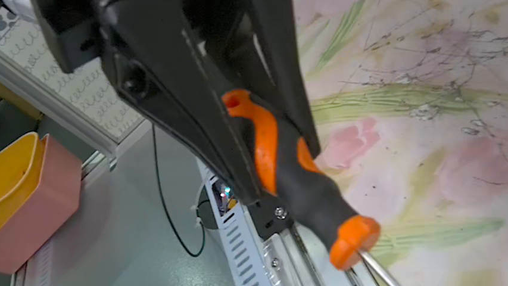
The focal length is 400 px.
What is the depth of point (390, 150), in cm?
40.4
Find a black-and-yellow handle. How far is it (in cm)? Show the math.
Pixel: (291, 177)
Edge pixels: (225, 94), (360, 251)
Size in the image = √((360 - 225)² + (251 - 94)²) = 207 px
Real size ≈ 7.8 cm
Depth = focal length · real size / size in the image = 400 · 7.8 / 207 = 15.1 cm
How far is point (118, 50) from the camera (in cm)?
13.8
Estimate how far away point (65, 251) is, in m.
0.707
